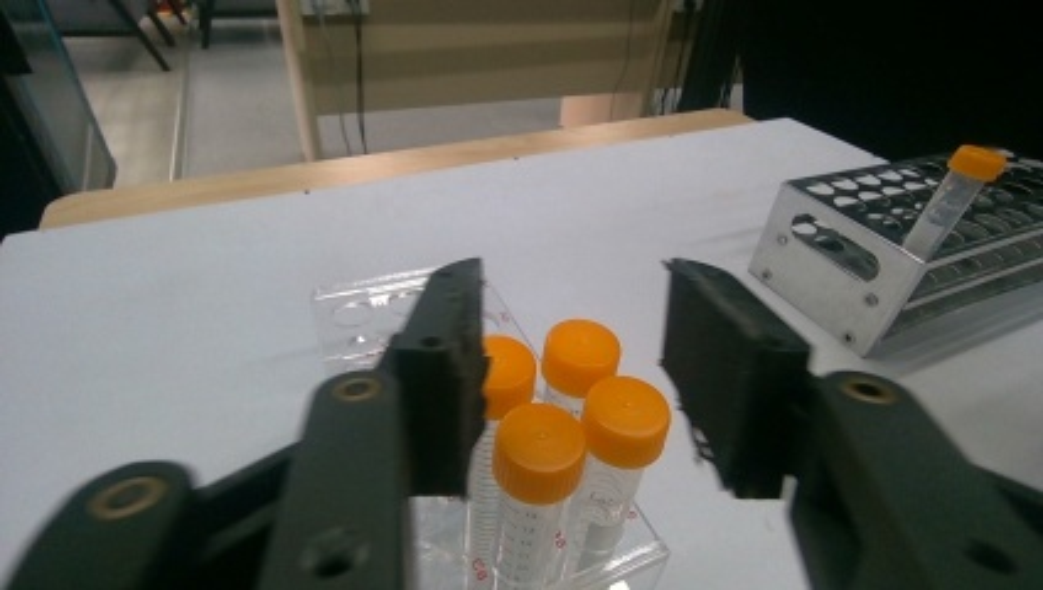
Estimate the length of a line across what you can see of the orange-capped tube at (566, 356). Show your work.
Physical size ~ 1.7 cm
Endpoints: (545, 342), (598, 378)
Apparent size = sqrt((598 - 545)**2 + (378 - 342)**2) = 64 px
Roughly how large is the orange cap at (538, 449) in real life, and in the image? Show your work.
Physical size ~ 2.1 cm
Endpoints: (538, 404), (538, 502)
Apparent size = 502 - 404 = 98 px
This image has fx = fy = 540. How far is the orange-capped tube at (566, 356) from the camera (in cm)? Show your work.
Depth = focal length * physical size / apparent size = 540 * 1.7 / 64 = 14.3 cm
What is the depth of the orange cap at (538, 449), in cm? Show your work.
Depth = focal length * physical size / apparent size = 540 * 2.1 / 98 = 11.6 cm
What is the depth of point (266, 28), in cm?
371.8
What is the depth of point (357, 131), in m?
1.595
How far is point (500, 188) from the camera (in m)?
0.478
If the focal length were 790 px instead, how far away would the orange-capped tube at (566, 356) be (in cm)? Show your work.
Depth = focal length * physical size / apparent size = 790 * 1.7 / 64 = 21.0 cm
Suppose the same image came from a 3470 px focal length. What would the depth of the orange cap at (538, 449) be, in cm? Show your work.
Depth = focal length * physical size / apparent size = 3470 * 2.1 / 98 = 74.4 cm
